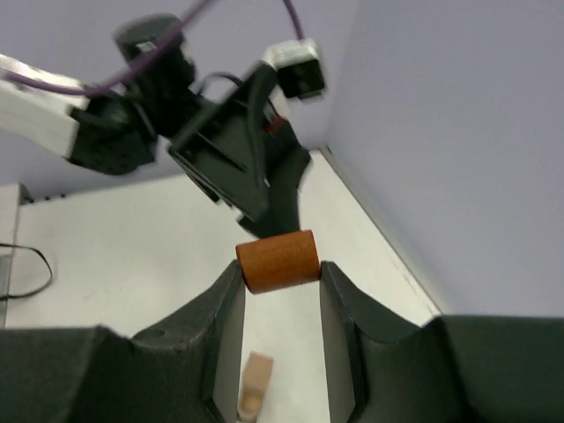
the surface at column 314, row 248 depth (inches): 5.6
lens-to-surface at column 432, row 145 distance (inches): 24.4
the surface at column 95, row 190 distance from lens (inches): 30.6
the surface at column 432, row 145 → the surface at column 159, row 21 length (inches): 19.5
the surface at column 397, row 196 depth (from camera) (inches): 29.3
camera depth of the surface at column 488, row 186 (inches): 21.3
